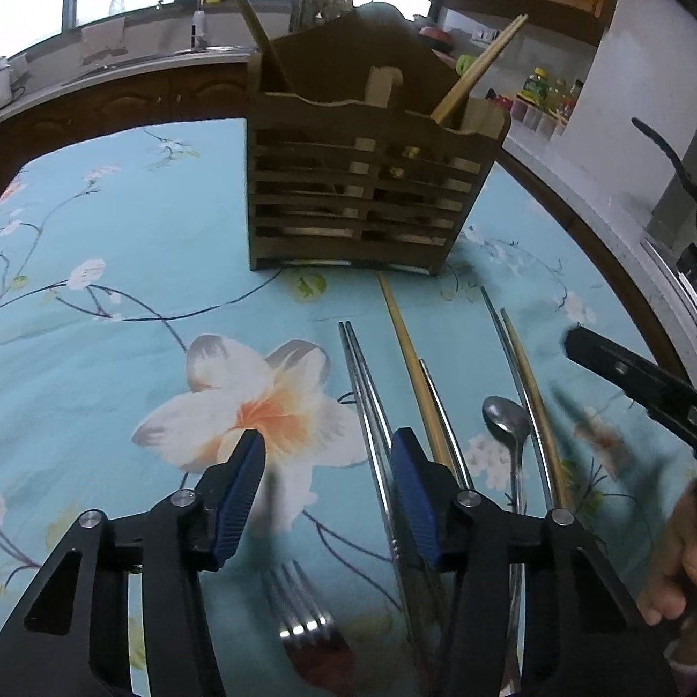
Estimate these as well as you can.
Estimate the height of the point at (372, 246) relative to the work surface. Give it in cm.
2.0 centimeters
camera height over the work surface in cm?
14.9 centimeters
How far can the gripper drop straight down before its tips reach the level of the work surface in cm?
2.2 centimeters
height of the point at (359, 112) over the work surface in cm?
10.8 centimeters
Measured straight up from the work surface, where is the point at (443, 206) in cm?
5.7 centimeters
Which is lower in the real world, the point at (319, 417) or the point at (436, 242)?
the point at (319, 417)
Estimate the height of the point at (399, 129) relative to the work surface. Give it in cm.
10.3 centimeters
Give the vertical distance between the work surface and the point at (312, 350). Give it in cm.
0.0 centimeters
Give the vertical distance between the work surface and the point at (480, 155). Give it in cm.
9.9 centimeters
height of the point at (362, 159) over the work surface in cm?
8.1 centimeters
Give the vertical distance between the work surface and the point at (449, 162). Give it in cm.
8.9 centimeters
